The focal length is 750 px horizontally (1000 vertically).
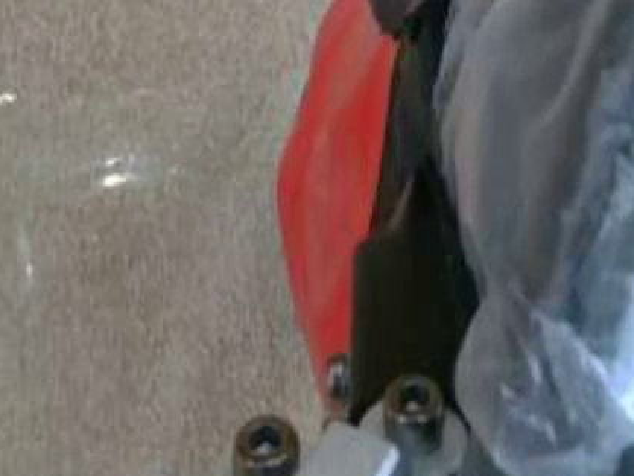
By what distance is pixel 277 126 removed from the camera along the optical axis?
426 millimetres

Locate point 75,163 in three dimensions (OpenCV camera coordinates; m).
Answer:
(-0.121, -0.029, 0.386)

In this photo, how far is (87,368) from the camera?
0.371m

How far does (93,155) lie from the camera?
390mm

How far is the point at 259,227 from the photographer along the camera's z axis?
0.413 m

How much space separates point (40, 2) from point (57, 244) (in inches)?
3.79

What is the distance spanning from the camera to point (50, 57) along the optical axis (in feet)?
1.283

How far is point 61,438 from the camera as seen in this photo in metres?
0.359

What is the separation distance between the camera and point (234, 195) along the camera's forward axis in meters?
0.411

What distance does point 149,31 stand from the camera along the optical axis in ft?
1.343

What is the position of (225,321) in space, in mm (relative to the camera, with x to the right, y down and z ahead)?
(-47, 33, 399)

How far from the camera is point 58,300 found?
14.69 inches

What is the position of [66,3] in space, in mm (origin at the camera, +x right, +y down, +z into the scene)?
(-130, -92, 398)
